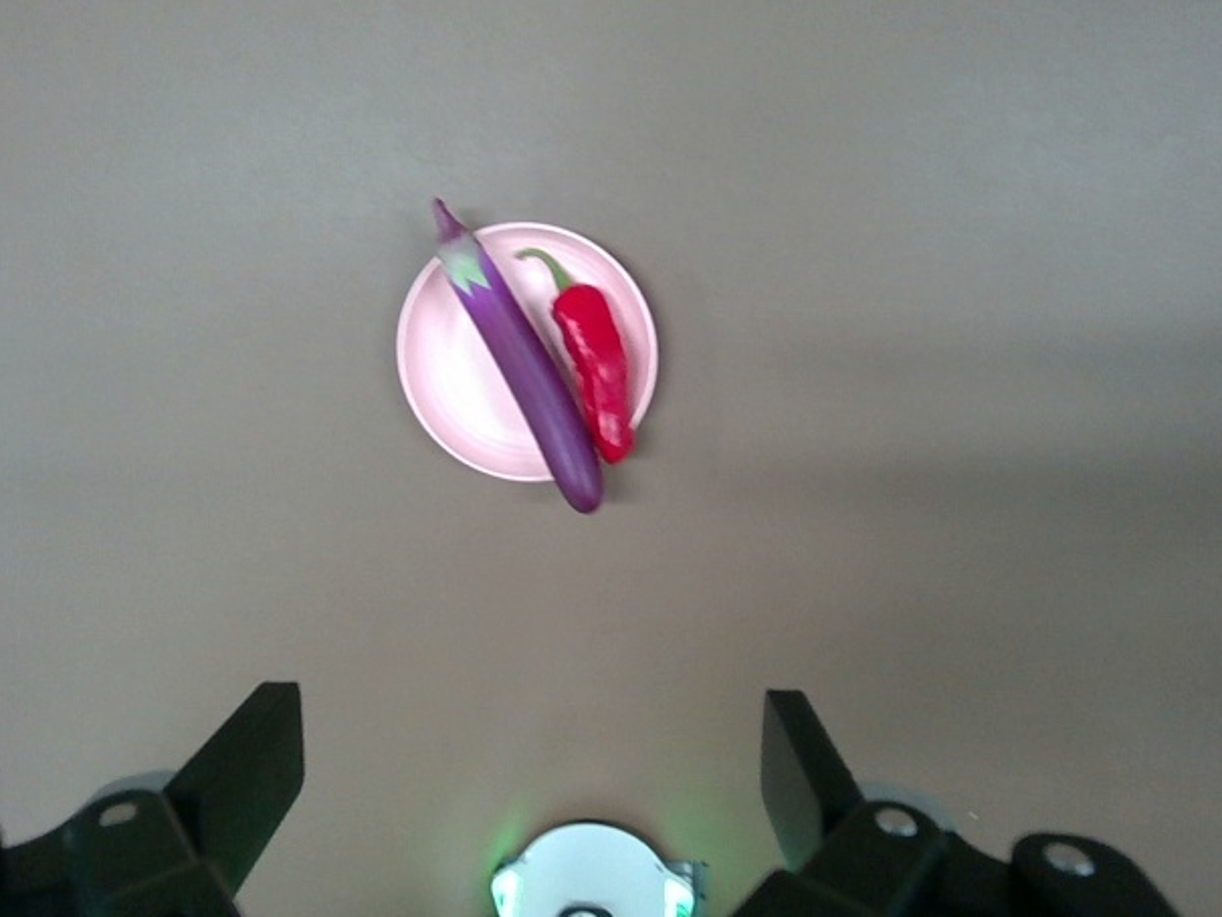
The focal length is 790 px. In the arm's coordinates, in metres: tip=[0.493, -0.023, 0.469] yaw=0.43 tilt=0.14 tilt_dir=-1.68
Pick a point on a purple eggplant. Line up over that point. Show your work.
Purple eggplant: at (556, 421)
Where the gripper would land: (609, 406)
Error right in the picture: about -0.039 m
Error up in the picture: about -0.010 m
Picture right, in the arm's axes = (cos(yaw), sin(yaw)) = (cos(0.43), sin(0.43)) = (0.909, 0.417)
Picture up, in the arm's axes = (-sin(yaw), cos(yaw)) = (-0.417, 0.909)
Move = error right * picture right + error up * picture up = -0.039 * (0.909, 0.417) + (-0.010) * (-0.417, 0.909) = (-0.031, -0.025) m
New position = tip + move = (0.493, -0.023) + (-0.031, -0.025) = (0.462, -0.048) m
Distance to move = sqrt((-0.031)^2 + (-0.025)^2) = 0.040 m
Lined up before moving (within 0.02 m)? 0.040 >= 0.02, so no
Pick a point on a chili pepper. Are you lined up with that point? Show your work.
Chili pepper: at (582, 312)
Where the gripper would land: (609, 406)
Error right in the picture: about -0.019 m
Error up in the picture: about 0.069 m
Picture right, in the arm's axes = (cos(yaw), sin(yaw)) = (cos(0.43), sin(0.43)) = (0.909, 0.417)
Picture up, in the arm's axes = (-sin(yaw), cos(yaw)) = (-0.417, 0.909)
Move = error right * picture right + error up * picture up = -0.019 * (0.909, 0.417) + 0.069 * (-0.417, 0.909) = (-0.046, 0.055) m
New position = tip + move = (0.493, -0.023) + (-0.046, 0.055) = (0.447, 0.032) m
Distance to move = sqrt((-0.046)^2 + 0.055^2) = 0.072 m
Lined up (within 0.02 m)? 0.072 >= 0.02, so no
